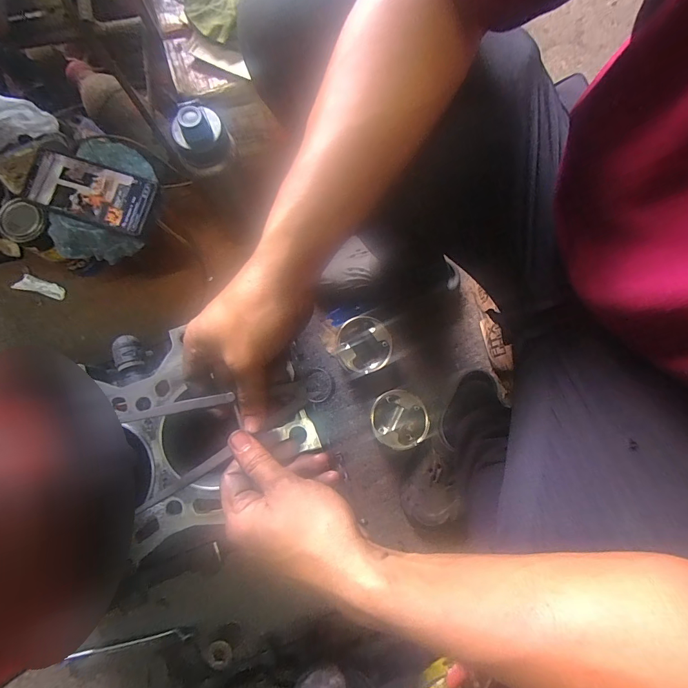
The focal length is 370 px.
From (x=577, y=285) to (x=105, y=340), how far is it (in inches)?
28.70

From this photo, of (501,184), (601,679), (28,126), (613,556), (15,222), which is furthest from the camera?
(28,126)

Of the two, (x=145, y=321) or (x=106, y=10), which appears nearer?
(x=145, y=321)

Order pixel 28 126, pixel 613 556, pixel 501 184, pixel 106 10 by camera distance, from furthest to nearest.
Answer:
pixel 106 10 > pixel 28 126 > pixel 501 184 > pixel 613 556

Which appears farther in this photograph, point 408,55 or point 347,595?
point 408,55

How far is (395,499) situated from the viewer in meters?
0.621

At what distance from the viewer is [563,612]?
199 mm

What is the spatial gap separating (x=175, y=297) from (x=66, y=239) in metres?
0.200

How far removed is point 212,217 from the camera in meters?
0.706

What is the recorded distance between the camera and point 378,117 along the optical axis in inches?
10.02

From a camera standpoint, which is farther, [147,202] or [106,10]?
[106,10]

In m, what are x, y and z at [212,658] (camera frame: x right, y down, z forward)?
(-0.190, 0.453, 0.531)

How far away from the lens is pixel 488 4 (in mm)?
223

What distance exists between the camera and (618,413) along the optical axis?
12.07 inches

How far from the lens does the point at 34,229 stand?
54.6cm

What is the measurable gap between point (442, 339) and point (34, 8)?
683mm

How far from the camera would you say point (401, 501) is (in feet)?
1.977

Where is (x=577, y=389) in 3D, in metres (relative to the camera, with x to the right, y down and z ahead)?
(0.204, 0.040, 0.323)

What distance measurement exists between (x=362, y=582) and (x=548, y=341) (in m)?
0.267

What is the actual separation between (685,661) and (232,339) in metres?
0.298

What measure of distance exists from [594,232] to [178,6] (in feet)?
2.354

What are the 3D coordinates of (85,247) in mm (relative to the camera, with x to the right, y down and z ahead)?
(-366, -137, 522)

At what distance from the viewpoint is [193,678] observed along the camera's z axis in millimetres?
537
